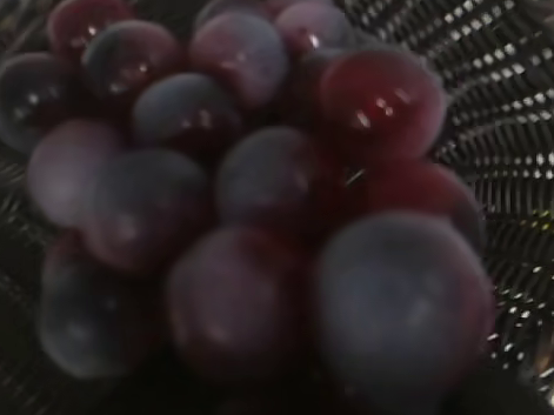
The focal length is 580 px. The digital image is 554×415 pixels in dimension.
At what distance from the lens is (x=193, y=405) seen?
8.3 centimetres

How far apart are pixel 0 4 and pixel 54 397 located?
0.144 m

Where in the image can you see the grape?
[273, 195]

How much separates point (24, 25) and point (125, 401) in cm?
15.6

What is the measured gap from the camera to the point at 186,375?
84mm

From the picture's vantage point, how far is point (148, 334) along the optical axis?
9.3 centimetres

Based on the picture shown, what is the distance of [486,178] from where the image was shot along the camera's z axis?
0.282 metres

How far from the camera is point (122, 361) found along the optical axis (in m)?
0.094

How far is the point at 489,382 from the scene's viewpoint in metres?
0.080

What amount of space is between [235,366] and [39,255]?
0.562 feet

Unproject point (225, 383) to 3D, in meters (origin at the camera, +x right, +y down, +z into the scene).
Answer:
(-0.007, 0.023, 0.080)

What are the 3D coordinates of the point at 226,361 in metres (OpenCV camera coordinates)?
(-0.006, 0.020, 0.078)

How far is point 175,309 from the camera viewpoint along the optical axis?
82 mm

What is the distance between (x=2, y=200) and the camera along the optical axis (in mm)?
219
